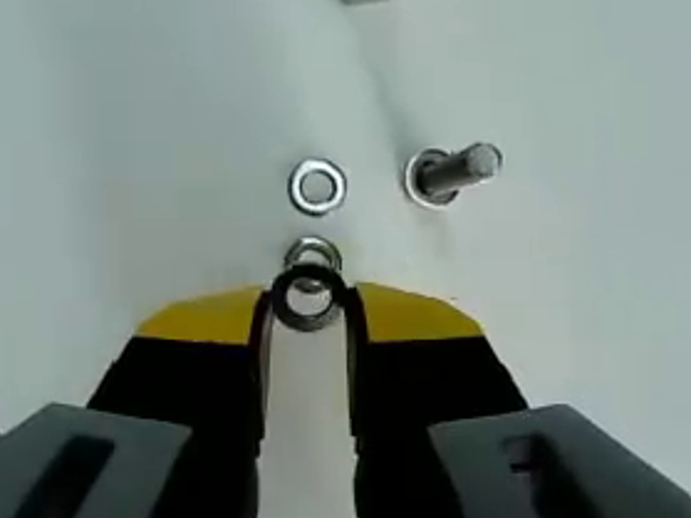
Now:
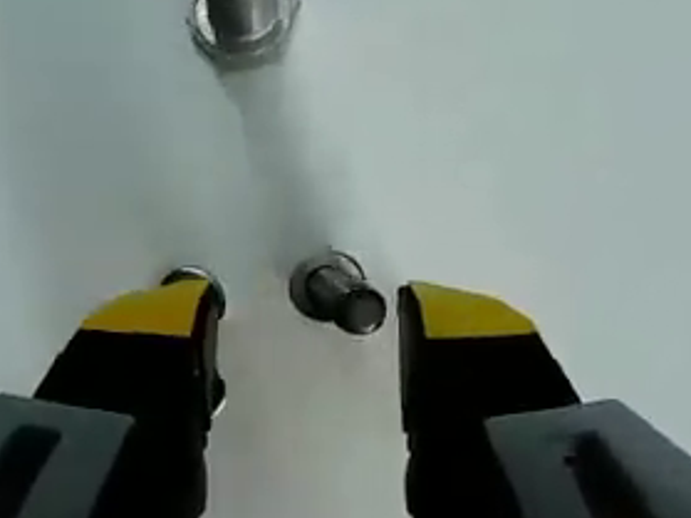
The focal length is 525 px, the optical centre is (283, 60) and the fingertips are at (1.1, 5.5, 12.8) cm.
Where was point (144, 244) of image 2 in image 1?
[276, 172]
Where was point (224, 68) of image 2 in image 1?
[348, 0]
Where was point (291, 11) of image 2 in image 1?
out of view
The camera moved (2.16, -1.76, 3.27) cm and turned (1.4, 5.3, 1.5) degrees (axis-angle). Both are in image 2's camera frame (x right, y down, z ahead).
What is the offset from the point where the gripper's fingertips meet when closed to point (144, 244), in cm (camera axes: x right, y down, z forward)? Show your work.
In image 1: (276, 172)
Lens distortion: too large to triangulate
Depth by eye ~ 13.3 cm
Right of the camera ~ -3.8 cm
Down from the camera ~ 5.0 cm
From the fingertips = (right, down, depth) - fingertips = (-3.8, 5.0, 13.3) - (1.1, 5.5, 12.8) = (-4.9, -0.5, 0.5) cm
If I closed now, would that point be between the fingertips? maybe
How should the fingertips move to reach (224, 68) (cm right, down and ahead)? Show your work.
In image 1: (348, 0)
Lens distortion: small
Corrected for the turn = (348, 0) rotated by (-1.4, -5.3, -1.5) degrees = (298, 12)
Parallax in x = 298 - 224 = 74 px
Pixels from centre = 298 - 283 = 15 px
Depth = (focal length * move right - pixels from centre * move ahead) / parallax = (525 * 2.16 - 15 * 3.27) / 74 = (1134 - 49.05) / 74 = 1084.95 / 74 = 14.7 cm
Right of the camera = (x - centre x) * depth / focal length = (224 - 283) * 14.7 / 525 = -1.7 cm
Down from the camera = (y - centre y) * depth / focal length = (68 - 60) * 14.7 / 525 = 0.2 cm
From the fingertips = (right, down, depth) - fingertips = (-1.7, 0.2, 14.7) - (1.1, 5.5, 12.8) = (-2.8, -5.3, 1.9) cm
If I closed now, would that point be between the fingertips? no
